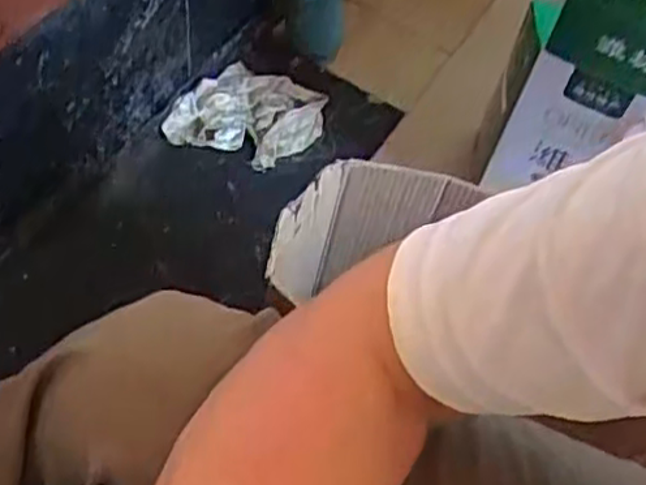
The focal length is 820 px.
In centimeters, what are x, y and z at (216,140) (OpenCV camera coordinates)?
(-13.0, -12.5, 100.0)

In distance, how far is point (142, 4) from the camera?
0.802 m

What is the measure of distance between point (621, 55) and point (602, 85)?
3.9cm

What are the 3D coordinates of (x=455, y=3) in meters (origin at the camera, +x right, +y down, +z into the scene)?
(0.179, -0.327, 1.156)

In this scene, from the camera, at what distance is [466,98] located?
1129 mm

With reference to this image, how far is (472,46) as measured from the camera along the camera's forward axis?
1.078 m

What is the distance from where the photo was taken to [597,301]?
0.287m

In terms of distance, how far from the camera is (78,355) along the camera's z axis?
40.5 cm

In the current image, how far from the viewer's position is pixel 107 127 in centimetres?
88.7

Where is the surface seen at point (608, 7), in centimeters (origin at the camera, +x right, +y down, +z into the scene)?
(22.1, -18.2, 66.6)

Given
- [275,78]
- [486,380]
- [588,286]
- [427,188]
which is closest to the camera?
[588,286]

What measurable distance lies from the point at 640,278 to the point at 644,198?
0.084 ft

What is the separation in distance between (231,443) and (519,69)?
613mm

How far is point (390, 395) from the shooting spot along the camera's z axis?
1.128 ft

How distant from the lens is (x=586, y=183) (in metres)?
0.297

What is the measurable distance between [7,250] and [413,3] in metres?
0.602

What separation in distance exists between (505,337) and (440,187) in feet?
1.269

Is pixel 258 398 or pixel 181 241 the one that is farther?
pixel 181 241

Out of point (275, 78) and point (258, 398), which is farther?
point (275, 78)

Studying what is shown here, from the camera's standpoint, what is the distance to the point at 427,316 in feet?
1.050

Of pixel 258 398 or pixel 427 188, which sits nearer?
pixel 258 398

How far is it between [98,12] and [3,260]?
0.276 metres

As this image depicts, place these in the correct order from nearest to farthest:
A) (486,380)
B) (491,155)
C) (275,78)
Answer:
1. (486,380)
2. (491,155)
3. (275,78)
